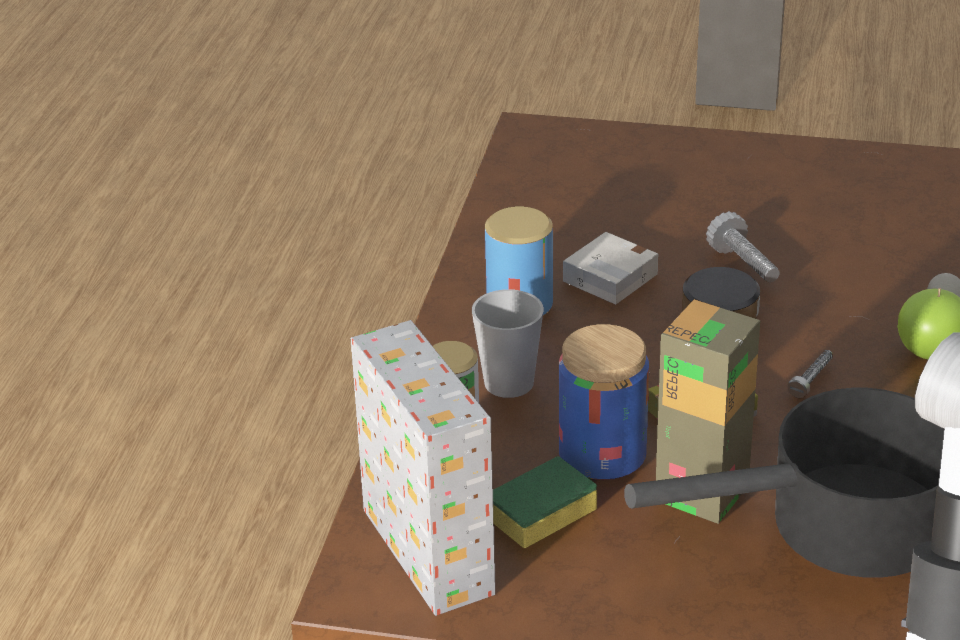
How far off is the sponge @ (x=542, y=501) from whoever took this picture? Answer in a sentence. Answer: I'd estimate 6.1 feet.
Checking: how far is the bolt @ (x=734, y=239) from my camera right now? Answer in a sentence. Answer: That's 7.3 feet.
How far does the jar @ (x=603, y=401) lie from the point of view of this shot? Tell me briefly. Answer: Around 6.1 feet.
